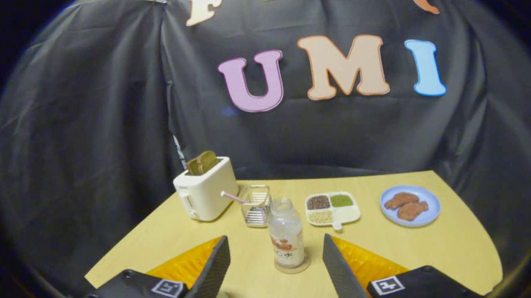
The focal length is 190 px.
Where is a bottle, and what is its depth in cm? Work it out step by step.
Position in the image: (286, 233)
Edges: (269, 235), (303, 232)
Span in pixels = √((303 − 269)² + (235 − 232)²) = 34 px
Physical span ≈ 5.9 cm
Depth = focal length × physical span ÷ span in pixels = 190 × 5.9 ÷ 34 = 33.0 cm
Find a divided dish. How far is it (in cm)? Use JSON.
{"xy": [332, 208], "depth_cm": 54.4}
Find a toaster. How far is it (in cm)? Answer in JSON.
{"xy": [205, 188], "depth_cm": 55.0}
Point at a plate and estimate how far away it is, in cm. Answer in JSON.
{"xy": [410, 205], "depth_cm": 46.3}
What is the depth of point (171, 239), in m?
0.480
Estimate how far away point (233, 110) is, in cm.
86.7
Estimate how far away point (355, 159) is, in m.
0.807
